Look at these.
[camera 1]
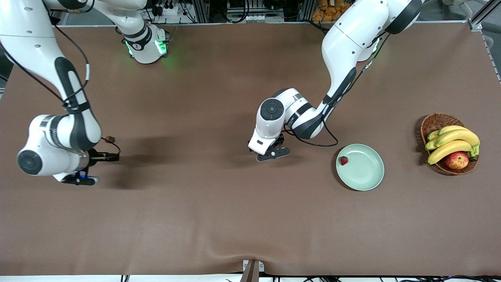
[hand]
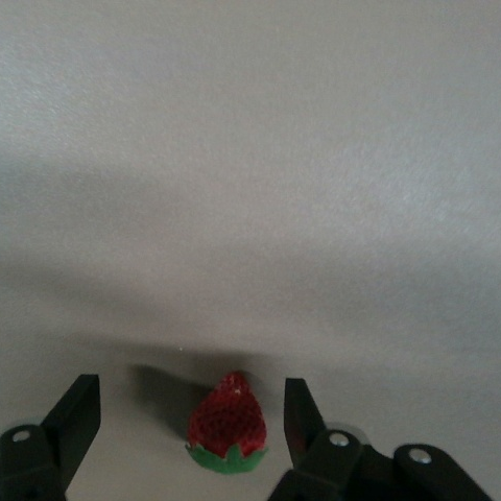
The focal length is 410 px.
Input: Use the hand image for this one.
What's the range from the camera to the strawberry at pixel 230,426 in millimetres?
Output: The depth is 156 mm.
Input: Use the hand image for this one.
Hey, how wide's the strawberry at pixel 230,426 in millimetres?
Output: Close to 32 mm.
